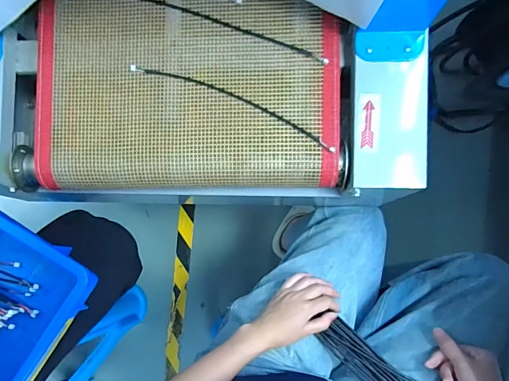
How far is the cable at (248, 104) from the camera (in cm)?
45.6
